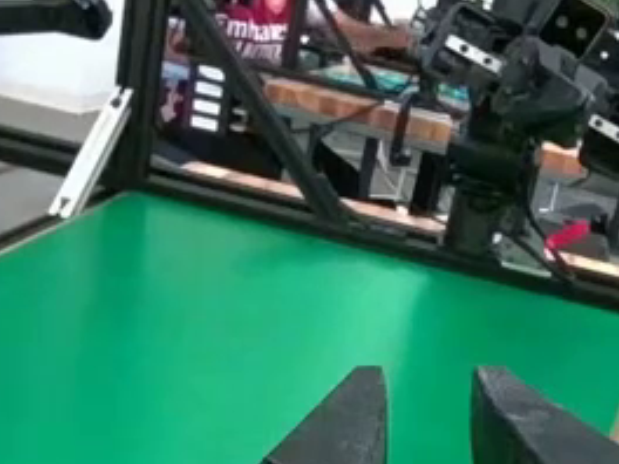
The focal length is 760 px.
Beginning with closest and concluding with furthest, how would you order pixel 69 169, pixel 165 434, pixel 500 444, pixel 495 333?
1. pixel 500 444
2. pixel 165 434
3. pixel 495 333
4. pixel 69 169

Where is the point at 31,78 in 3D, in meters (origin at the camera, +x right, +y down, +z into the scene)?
(-1.248, -0.689, 3.585)

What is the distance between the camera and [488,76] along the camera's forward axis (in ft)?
1.840

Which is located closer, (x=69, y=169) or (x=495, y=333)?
(x=495, y=333)

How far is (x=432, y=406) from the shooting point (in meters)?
0.481

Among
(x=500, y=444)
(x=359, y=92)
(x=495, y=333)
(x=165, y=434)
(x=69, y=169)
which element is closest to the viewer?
(x=500, y=444)

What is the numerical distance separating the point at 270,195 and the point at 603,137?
0.330 metres

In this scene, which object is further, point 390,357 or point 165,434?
point 390,357

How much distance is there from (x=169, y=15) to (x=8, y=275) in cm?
29.0

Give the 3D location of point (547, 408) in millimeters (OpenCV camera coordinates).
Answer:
(28, 21, 87)

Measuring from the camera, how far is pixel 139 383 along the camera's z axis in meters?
0.462

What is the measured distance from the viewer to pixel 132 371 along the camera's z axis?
0.473 m

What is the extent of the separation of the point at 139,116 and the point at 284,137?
0.140 metres

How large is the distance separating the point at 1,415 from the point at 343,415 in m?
0.374

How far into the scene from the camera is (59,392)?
1.445 feet

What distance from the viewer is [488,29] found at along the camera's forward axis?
1.849ft

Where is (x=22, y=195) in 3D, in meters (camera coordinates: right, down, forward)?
(-0.280, -0.034, 0.770)

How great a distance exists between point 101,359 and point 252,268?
7.92 inches

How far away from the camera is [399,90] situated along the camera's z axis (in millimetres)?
1673

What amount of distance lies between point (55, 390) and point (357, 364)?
0.196m

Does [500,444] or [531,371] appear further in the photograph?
[531,371]

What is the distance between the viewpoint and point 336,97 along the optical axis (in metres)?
1.526

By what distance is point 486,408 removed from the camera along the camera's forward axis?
0.306 feet
